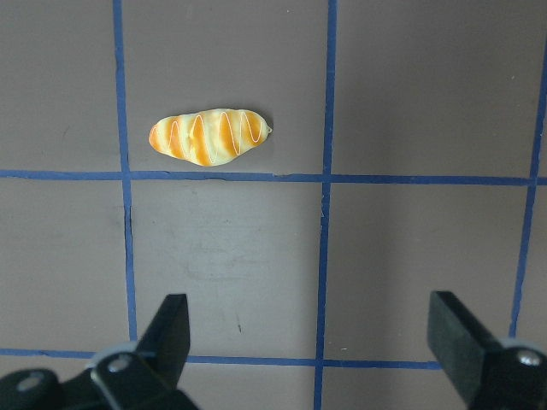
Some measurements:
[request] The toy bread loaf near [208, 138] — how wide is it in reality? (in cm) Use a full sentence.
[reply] The real-world width of the toy bread loaf near [208, 138] is close to 5.9 cm.
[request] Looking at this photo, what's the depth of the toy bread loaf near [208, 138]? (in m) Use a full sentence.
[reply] Looking through the camera, the toy bread loaf near [208, 138] is about 0.432 m away.
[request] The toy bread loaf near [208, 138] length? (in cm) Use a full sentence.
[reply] A ruler laid along the toy bread loaf near [208, 138] would read about 13.2 cm.
